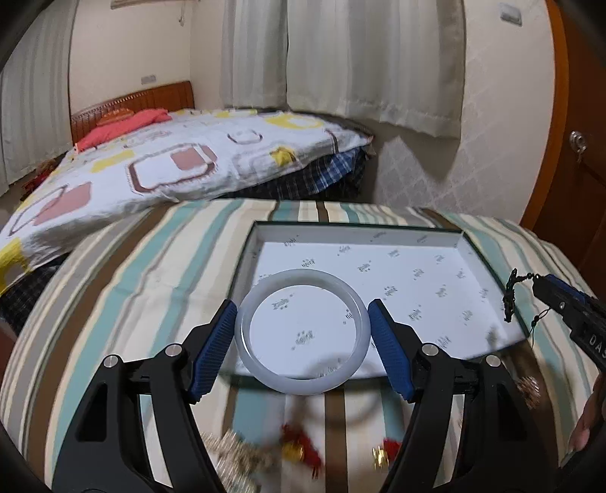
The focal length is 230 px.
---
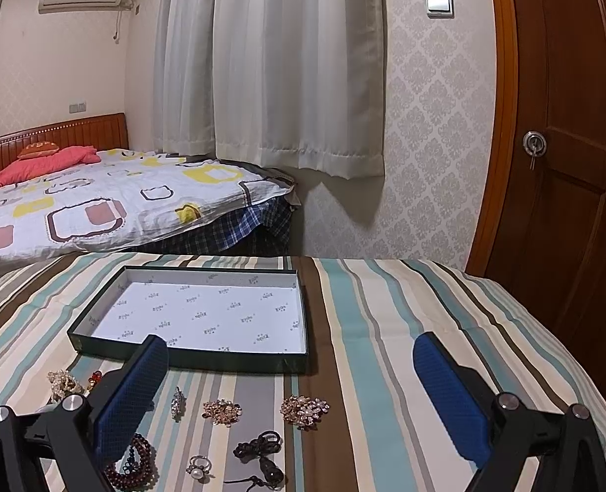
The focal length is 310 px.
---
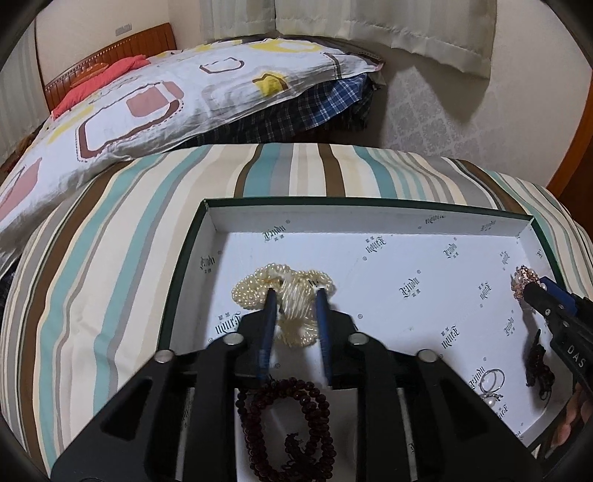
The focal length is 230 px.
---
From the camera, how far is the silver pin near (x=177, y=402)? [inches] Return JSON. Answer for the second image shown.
{"result_in": 11.0}
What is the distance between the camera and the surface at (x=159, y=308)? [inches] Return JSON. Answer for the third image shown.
{"result_in": 5.3}
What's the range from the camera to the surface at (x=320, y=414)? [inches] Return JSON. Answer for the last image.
{"result_in": 3.6}
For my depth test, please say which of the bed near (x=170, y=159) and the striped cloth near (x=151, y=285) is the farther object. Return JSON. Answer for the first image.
{"result": "bed"}
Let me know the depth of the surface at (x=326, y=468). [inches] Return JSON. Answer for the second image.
{"result_in": 8.9}
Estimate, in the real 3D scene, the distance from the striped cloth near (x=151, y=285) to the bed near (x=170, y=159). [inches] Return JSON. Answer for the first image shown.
{"result_in": 18.4}
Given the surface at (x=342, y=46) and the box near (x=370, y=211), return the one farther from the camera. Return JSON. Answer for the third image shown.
{"result": "surface at (x=342, y=46)"}
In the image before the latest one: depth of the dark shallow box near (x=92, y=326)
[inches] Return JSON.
{"result_in": 14.6}
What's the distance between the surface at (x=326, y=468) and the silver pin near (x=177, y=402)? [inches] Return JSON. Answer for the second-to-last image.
{"result_in": 6.8}
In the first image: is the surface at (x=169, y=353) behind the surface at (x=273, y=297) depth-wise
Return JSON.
{"result": false}
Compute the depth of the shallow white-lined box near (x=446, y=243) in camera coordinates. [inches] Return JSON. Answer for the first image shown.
{"result_in": 12.8}
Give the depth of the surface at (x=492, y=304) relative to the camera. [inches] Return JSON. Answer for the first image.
{"result_in": 9.0}
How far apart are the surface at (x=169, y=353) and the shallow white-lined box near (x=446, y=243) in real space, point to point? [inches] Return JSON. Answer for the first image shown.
{"result_in": 15.1}
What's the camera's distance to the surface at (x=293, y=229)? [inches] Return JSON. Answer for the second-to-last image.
{"result_in": 51.4}
